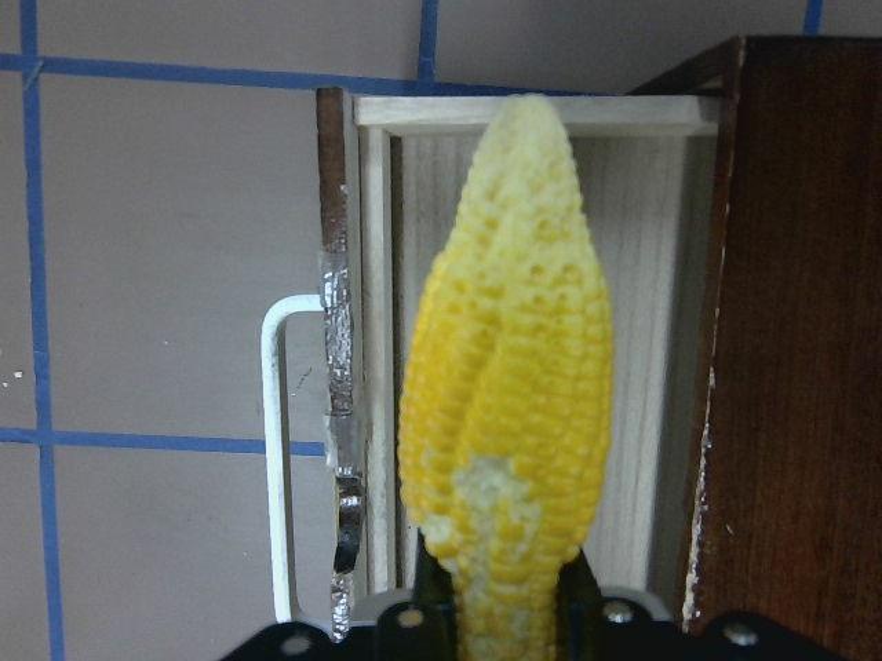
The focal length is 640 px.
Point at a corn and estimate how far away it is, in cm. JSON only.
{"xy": [506, 395], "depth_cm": 11.8}
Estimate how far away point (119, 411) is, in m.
0.434
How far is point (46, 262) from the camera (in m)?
0.413
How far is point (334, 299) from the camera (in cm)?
23.6
